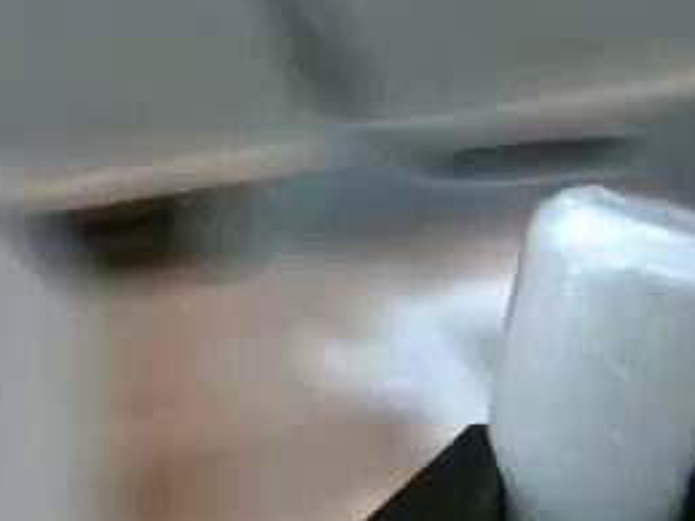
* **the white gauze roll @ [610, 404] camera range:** 8.1 centimeters.
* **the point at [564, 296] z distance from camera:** 8.1 centimeters.
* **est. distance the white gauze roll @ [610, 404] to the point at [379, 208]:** 22.8 centimeters.
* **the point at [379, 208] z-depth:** 30.7 centimeters.
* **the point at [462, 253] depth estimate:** 29.2 centimeters.
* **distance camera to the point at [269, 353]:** 29.3 centimeters.
